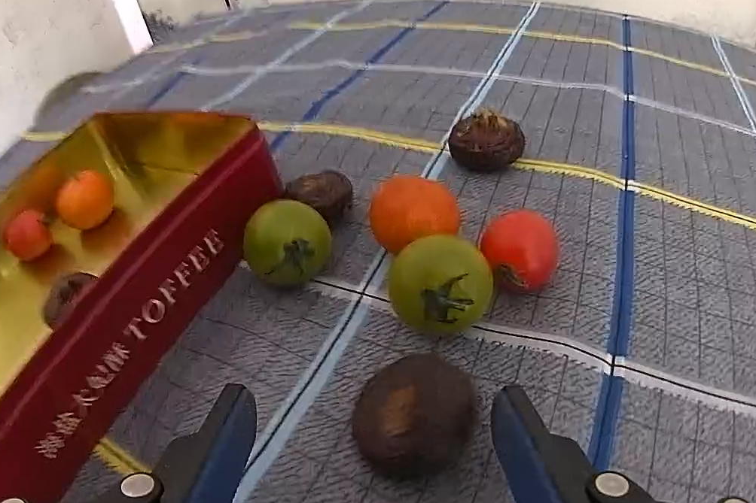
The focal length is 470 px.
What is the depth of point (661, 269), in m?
0.173
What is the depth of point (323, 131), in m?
0.287
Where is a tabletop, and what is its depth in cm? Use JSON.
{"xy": [714, 336], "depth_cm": 14.7}
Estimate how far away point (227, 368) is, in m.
0.174
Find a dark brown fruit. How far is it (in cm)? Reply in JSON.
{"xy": [413, 415], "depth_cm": 12.7}
